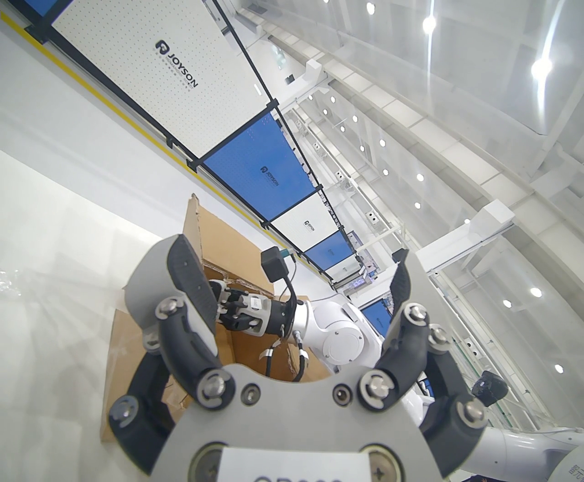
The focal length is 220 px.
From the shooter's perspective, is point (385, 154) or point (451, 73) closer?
point (451, 73)

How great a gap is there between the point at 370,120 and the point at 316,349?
10.471 metres

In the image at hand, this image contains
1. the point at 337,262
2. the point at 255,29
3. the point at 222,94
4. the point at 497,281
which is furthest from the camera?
the point at 255,29

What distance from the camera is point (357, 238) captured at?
849.2 centimetres

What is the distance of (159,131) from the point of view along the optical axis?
2126 millimetres

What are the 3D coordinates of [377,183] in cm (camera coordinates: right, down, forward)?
(341.3, -246.0, 933.2)

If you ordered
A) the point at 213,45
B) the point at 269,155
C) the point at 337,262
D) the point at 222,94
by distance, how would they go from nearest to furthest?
the point at 213,45 → the point at 222,94 → the point at 269,155 → the point at 337,262

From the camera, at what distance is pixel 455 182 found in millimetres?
7406

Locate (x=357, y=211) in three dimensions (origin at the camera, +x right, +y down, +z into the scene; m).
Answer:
(2.433, -1.203, 8.921)

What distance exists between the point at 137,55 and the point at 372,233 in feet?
27.066

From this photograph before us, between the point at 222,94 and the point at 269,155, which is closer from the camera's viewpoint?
the point at 222,94

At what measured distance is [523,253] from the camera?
19.809 feet

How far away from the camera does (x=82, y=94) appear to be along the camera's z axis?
141.5cm

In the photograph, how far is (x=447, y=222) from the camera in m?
7.709

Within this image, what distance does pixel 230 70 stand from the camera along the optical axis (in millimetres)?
1885

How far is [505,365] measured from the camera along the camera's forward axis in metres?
6.621

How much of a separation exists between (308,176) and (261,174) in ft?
2.324

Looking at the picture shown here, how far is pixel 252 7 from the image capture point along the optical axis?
9.200m

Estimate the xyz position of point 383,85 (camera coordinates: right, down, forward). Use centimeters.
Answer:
(335.8, -609.8, 825.3)

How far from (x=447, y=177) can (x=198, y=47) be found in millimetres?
8536

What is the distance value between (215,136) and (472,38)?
25.173 ft

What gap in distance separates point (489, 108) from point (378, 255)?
226.18 inches

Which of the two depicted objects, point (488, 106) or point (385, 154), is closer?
point (488, 106)
